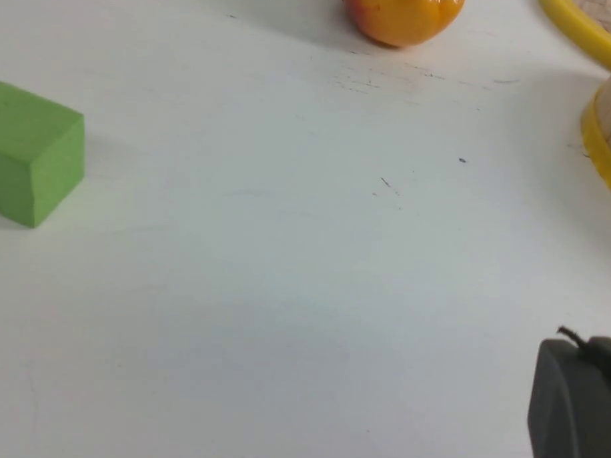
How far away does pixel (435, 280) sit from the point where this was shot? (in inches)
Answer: Roughly 10.8 inches.
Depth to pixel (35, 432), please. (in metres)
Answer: The depth is 0.187 metres.
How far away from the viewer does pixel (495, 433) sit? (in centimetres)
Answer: Somewhere near 22.8 centimetres.
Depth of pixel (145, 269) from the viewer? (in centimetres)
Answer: The depth is 23.7 centimetres.
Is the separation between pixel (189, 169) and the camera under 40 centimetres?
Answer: yes
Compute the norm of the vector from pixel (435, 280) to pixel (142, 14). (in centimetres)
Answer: They're about 22.7 centimetres apart.
